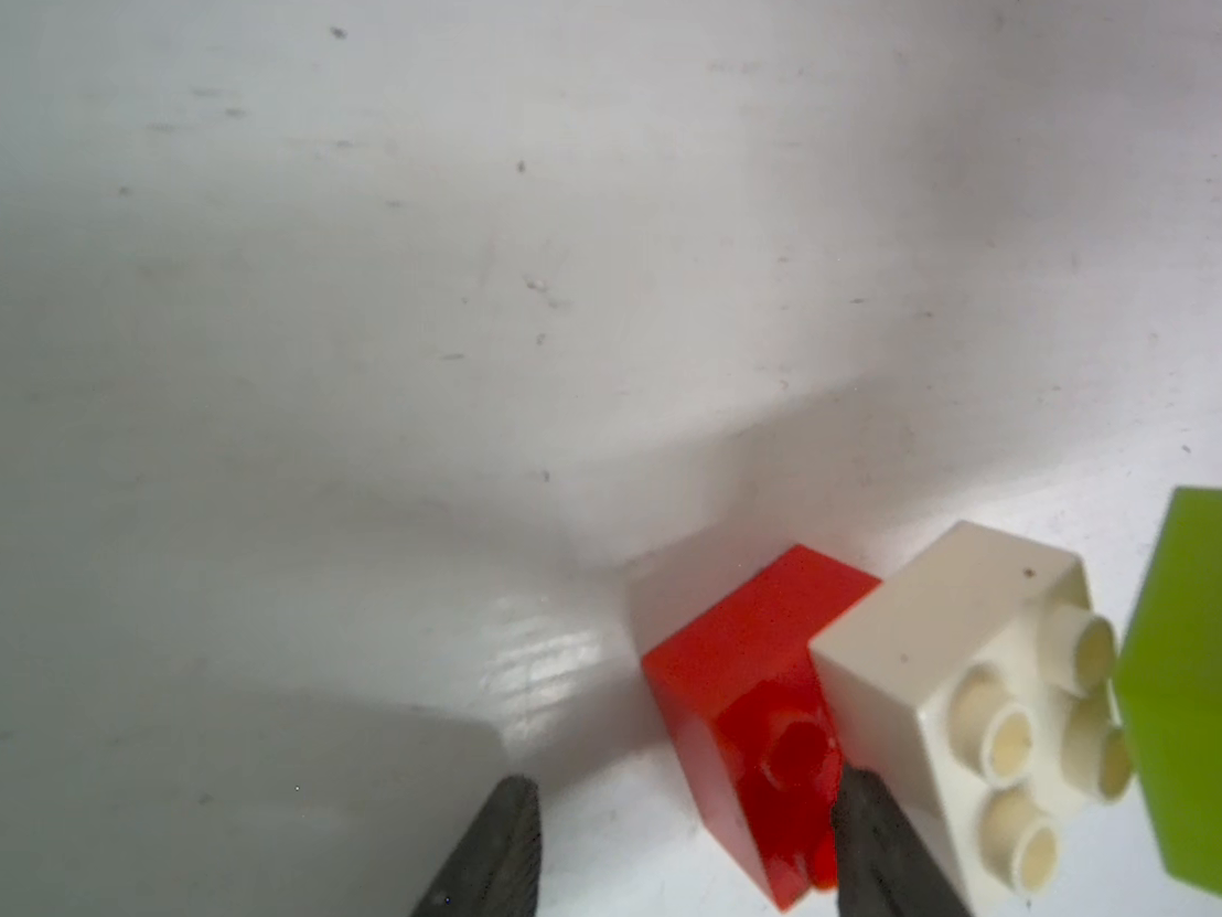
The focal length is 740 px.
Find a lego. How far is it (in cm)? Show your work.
Position in the image: (968, 658)
Endpoints: (891, 791), (1106, 622)
Apparent span = sqrt((1106 - 891)^2 + (791 - 622)^2) = 273 px
Real span ≈ 3.1 cm
Distance from the camera = focal length * real span / apparent span = 740 * 3.1 / 273 = 8.4 cm
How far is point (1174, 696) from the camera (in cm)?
7.9
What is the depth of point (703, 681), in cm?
9.0
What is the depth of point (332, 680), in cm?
8.1
